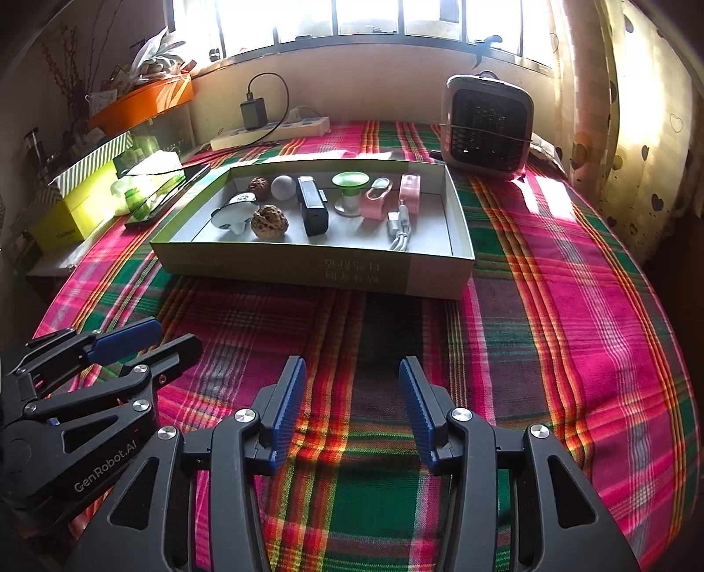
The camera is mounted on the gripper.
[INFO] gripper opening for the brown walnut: 29 millimetres
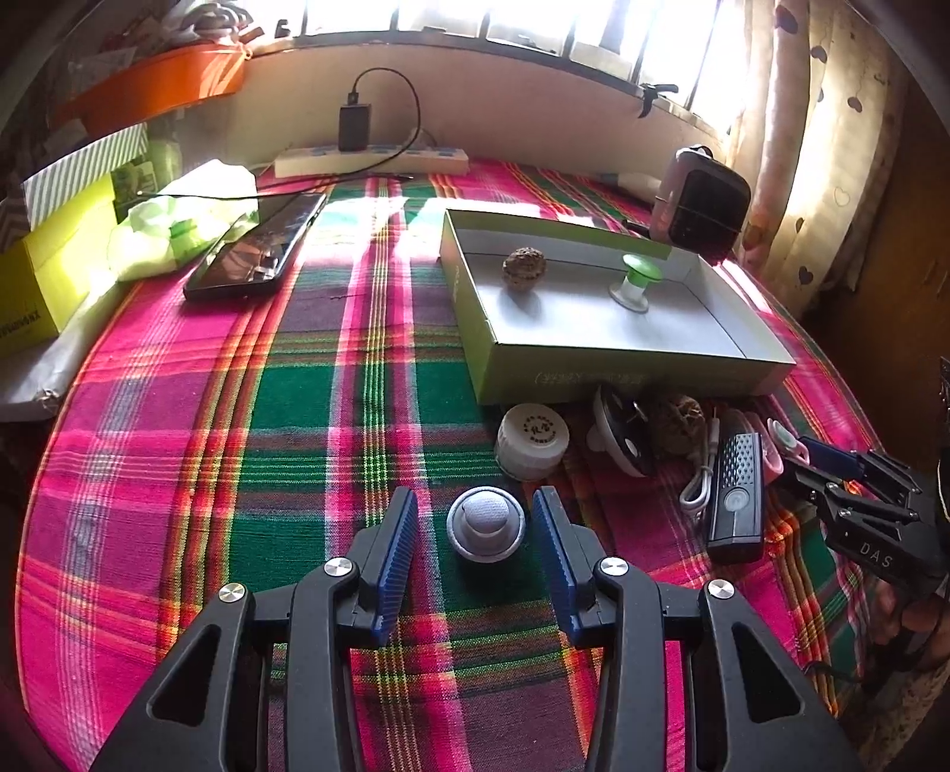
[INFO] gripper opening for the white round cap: 26 millimetres
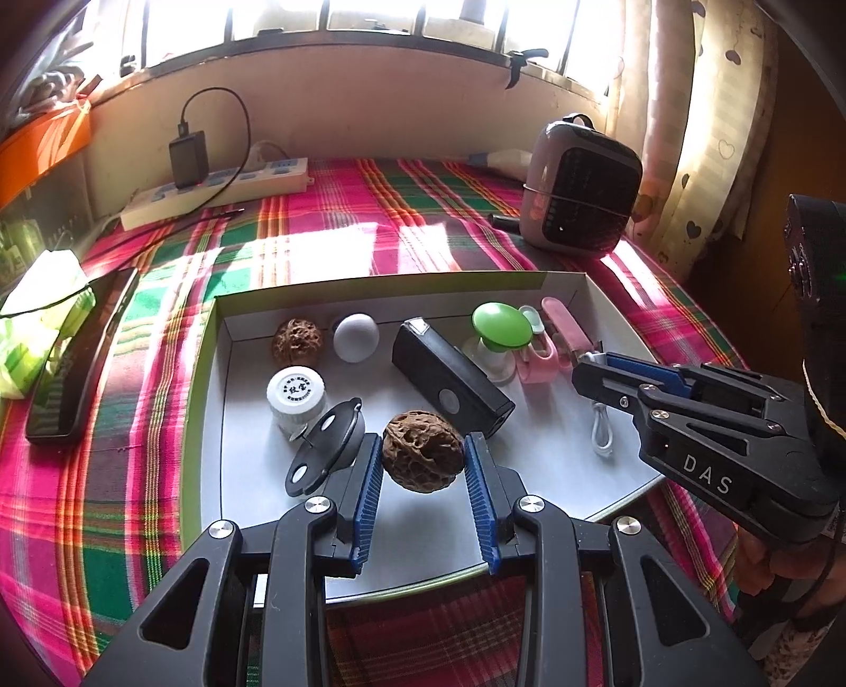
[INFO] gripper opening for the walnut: 29 millimetres
